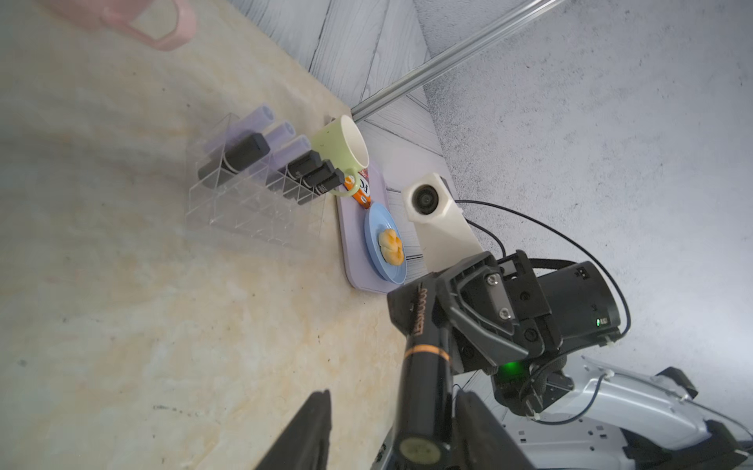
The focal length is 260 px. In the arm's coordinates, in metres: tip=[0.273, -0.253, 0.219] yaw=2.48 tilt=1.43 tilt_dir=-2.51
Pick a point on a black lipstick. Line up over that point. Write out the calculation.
Black lipstick: pixel (423, 377)
Where the gripper would land: (385, 398)
Error right in the picture ≈ 0.001 m
Error up in the picture ≈ 0.005 m
Picture right, in the arm's axes = (cos(yaw), sin(yaw)) = (cos(2.48), sin(2.48)) = (-0.789, 0.614)
Picture up, in the arm's axes = (-sin(yaw), cos(yaw)) = (-0.614, -0.789)
Move = error right × picture right + error up × picture up = 0.001 × (-0.789, 0.614) + 0.005 × (-0.614, -0.789) = (-0.004, -0.003) m
Target = tip + move = (0.273, -0.253) + (-0.004, -0.003) = (0.269, -0.256) m
Length of the move = √((-0.004)² + (-0.003)²) = 0.005 m
Lined up before the move (within 0.02 m)? 0.005 < 0.02, so yes
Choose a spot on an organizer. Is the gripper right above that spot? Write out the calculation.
Organizer: pixel (244, 211)
Where the gripper would land: (385, 398)
Error right in the picture ≈ 0.001 m
Error up in the picture ≈ 0.219 m
Picture right, in the arm's axes = (cos(yaw), sin(yaw)) = (cos(2.48), sin(2.48)) = (-0.789, 0.614)
Picture up, in the arm's axes = (-sin(yaw), cos(yaw)) = (-0.614, -0.789)
Move = error right × picture right + error up × picture up = 0.001 × (-0.789, 0.614) + 0.219 × (-0.614, -0.789) = (-0.135, -0.172) m
Target = tip + move = (0.273, -0.253) + (-0.135, -0.172) = (0.138, -0.425) m
Length of the move = √((-0.135)² + (-0.172)²) = 0.219 m
Lined up (within 0.02 m)? 0.219 ≥ 0.02, so no
